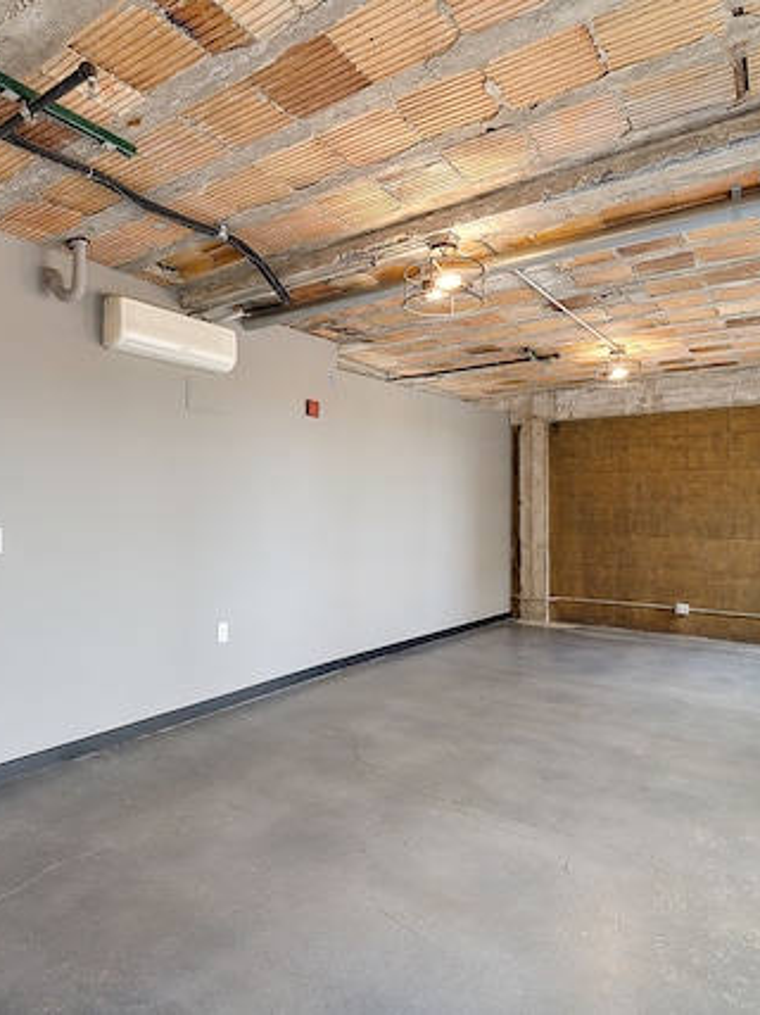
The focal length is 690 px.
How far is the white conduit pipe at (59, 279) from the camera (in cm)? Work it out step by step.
Opposite edges: (68, 239), (68, 303)
True size ≈ 33.2 cm
Size in pixels = 303 − 239 = 64 px
Distance from the camera = focal length × true size / size in pixels = 690 × 33.2 / 64 = 357.9 cm
